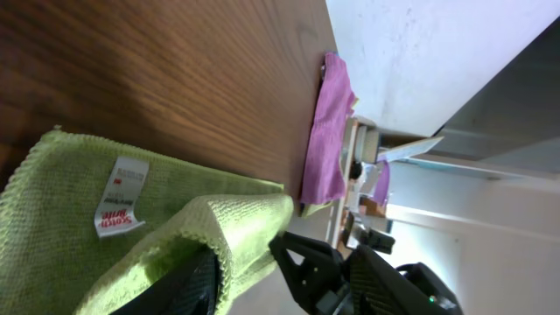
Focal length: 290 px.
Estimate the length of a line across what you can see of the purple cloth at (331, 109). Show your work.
Actual size ≈ 30.4 cm
Edge pixels: (322, 203), (337, 55)
Size in pixels = √((337 - 322)² + (203 - 55)²) = 149 px
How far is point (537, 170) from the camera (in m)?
2.175
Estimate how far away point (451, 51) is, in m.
0.623
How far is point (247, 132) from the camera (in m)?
0.267
